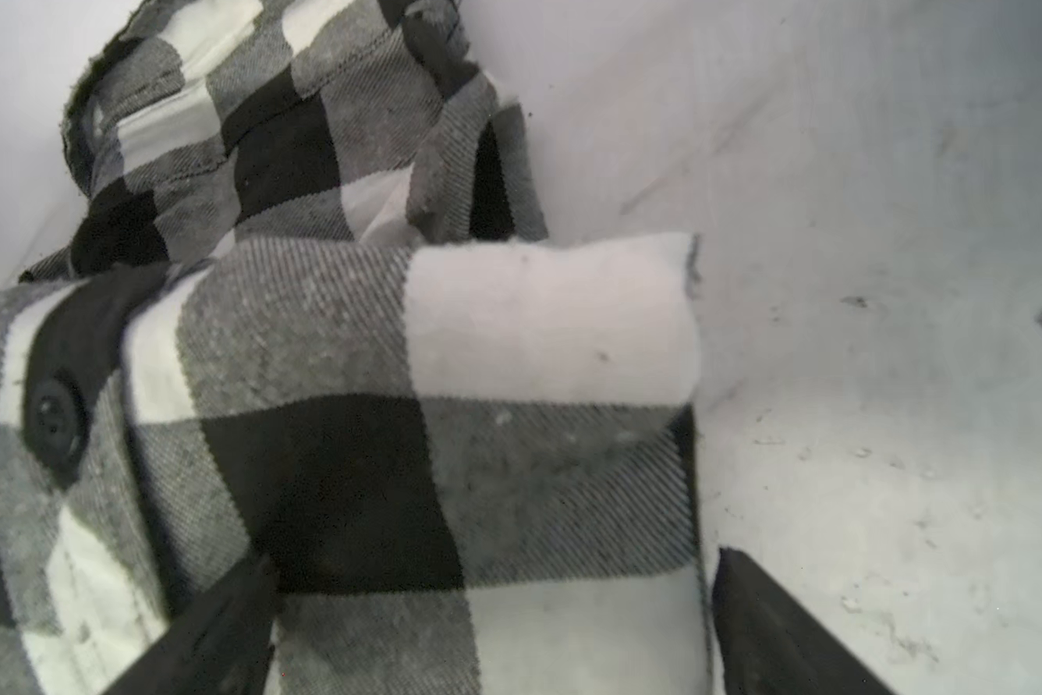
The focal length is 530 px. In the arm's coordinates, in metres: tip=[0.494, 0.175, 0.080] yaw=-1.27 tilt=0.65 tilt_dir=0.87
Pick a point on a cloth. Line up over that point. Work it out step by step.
Cloth: at (38, 551)
Spot straight below the gripper: (480, 583)
Offset right in the image ~ -0.082 m
Offset up in the image ~ 0.003 m
Image right, in the arm's axes = (cos(yaw), sin(yaw)) = (cos(-1.27), sin(-1.27)) = (0.296, -0.955)
Image up, in the arm's axes = (-sin(yaw), cos(yaw)) = (0.955, 0.296)
Move = offset right * image right + offset up * image up = -0.082 * (0.296, -0.955) + 0.003 * (0.955, 0.296) = (-0.021, 0.079) m
New position = tip + move = (0.494, 0.175) + (-0.021, 0.079) = (0.473, 0.254) m
Length of the move = sqrt((-0.021)**2 + 0.079**2) = 0.082 m
Already lined up (within 0.02 m)? 0.082 >= 0.02, so no
